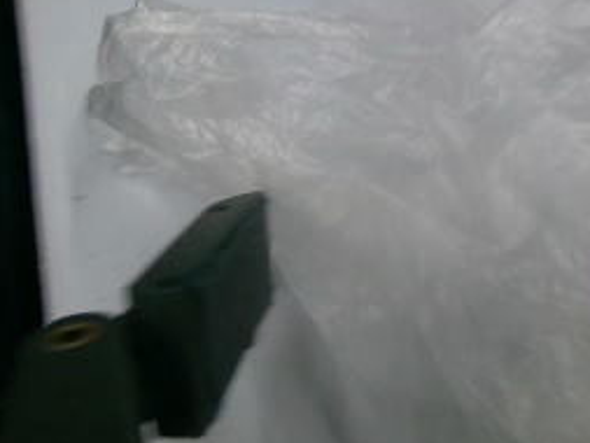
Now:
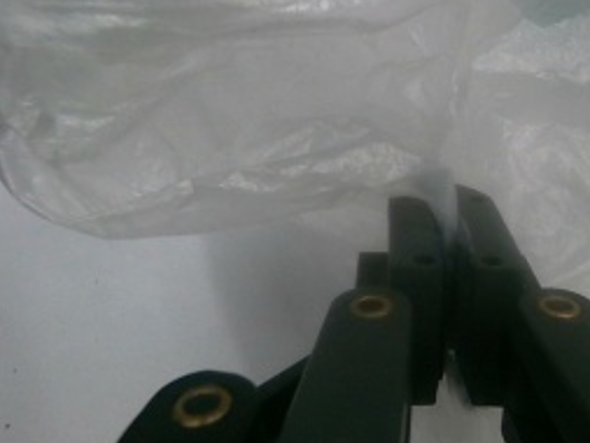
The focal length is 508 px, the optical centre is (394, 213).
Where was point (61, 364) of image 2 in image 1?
hidden
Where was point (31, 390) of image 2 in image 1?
hidden
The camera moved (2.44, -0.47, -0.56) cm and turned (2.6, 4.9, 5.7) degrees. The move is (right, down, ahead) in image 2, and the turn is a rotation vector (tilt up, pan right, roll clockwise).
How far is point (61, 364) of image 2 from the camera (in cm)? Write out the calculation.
Match in image 1: hidden, so can't triangulate
Depth by eye ≈ 12.6 cm
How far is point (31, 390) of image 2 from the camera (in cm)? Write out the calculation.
Match in image 1: hidden, so can't triangulate
Depth by eye ≈ 12.3 cm
